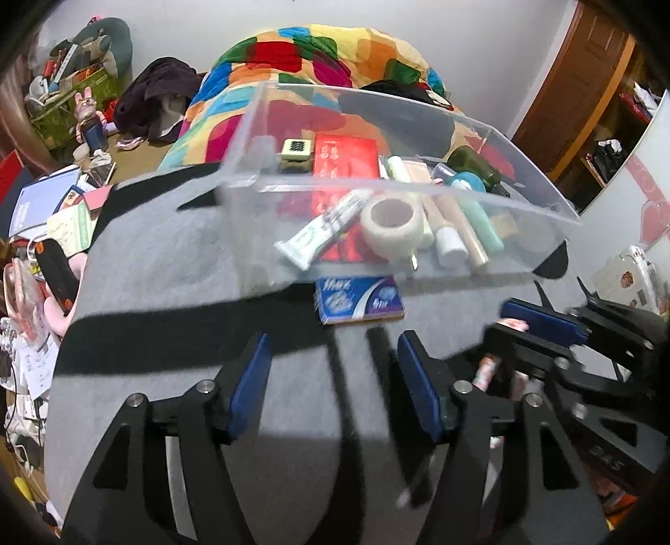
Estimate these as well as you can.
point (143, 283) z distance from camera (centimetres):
12.5
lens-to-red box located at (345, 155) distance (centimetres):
19.8
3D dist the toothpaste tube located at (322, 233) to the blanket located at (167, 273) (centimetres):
10.0
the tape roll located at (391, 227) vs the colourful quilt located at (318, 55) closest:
tape roll
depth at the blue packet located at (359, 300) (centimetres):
14.1
